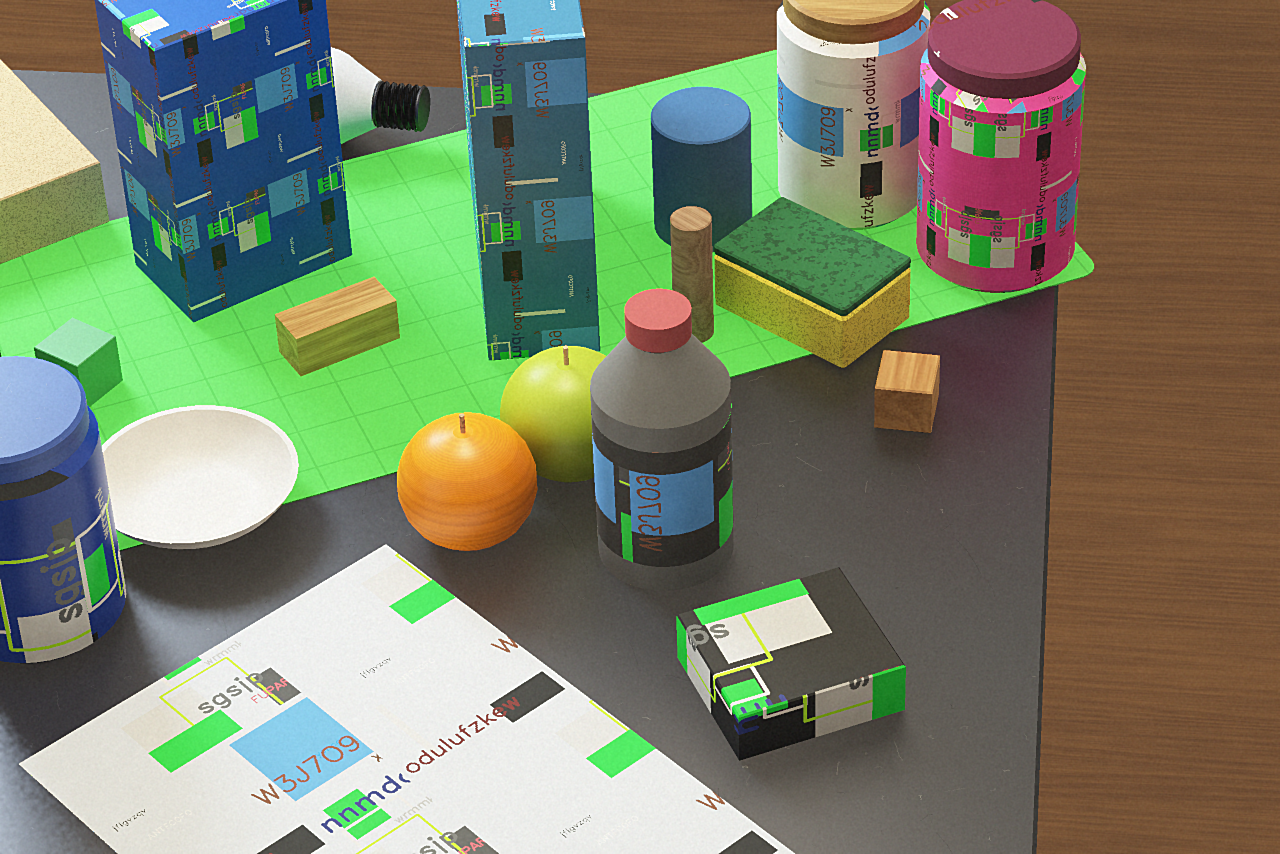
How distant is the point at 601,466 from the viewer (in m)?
1.586

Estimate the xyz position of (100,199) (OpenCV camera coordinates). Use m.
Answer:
(-0.286, -0.121, 1.838)

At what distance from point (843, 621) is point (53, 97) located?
2.087 feet

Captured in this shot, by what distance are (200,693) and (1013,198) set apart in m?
0.481

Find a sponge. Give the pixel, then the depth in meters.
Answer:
[812, 281], 1.726 meters

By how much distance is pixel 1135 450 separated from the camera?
2768mm

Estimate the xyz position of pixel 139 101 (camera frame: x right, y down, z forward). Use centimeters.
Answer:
(-24.8, -16.1, 171.7)

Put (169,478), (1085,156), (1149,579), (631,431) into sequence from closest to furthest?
(631,431), (169,478), (1149,579), (1085,156)

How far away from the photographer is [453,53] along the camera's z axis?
324.0 centimetres

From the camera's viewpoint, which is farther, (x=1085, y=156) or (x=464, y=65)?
(x=1085, y=156)

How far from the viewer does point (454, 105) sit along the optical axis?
1926 millimetres

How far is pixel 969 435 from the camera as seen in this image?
1.693 m

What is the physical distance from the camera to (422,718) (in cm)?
155.3

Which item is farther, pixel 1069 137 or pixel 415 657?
pixel 1069 137

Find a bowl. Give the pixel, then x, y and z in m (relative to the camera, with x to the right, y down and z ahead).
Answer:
[197,475], at (-0.215, 0.024, 1.680)

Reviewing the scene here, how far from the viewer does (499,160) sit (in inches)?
65.75

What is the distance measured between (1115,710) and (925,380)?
91.2 cm

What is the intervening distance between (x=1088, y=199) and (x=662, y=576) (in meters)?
1.498

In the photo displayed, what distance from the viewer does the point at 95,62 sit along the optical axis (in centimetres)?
324.7
